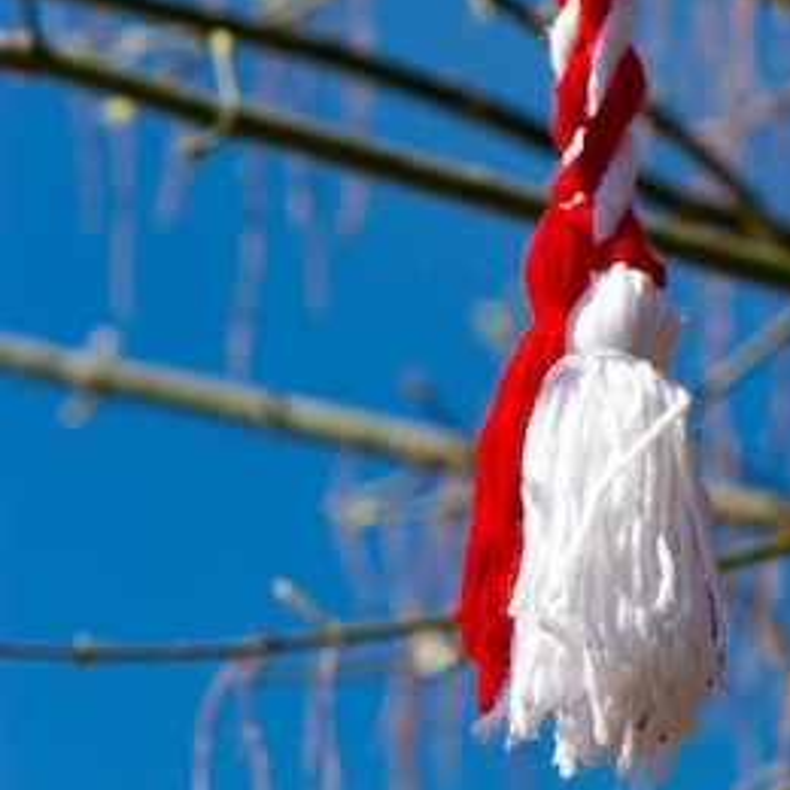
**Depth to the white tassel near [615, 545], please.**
52.5 cm

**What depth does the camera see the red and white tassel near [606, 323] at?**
53.6 cm

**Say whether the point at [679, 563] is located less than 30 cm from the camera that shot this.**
no

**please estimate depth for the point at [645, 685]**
51.9 cm

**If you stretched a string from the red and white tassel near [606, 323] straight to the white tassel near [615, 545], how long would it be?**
2.9 cm

